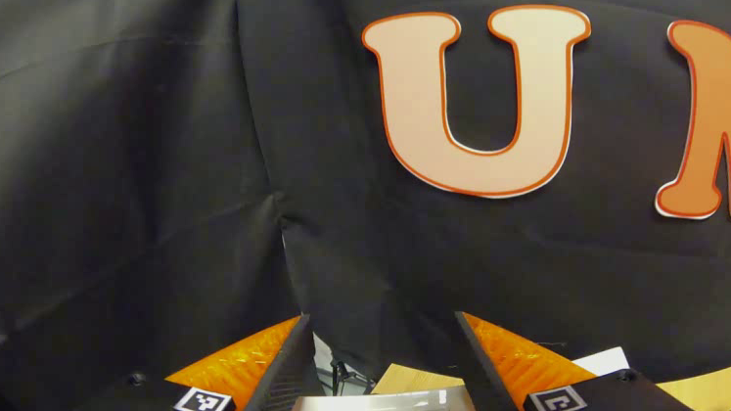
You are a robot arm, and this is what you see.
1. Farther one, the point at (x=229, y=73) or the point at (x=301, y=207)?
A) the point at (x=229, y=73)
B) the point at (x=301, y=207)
B) the point at (x=301, y=207)
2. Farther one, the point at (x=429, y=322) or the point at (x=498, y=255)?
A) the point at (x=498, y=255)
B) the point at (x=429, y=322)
B) the point at (x=429, y=322)
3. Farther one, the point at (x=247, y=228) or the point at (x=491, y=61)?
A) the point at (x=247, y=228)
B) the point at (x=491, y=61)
A) the point at (x=247, y=228)
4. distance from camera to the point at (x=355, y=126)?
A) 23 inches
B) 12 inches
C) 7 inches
A) 23 inches
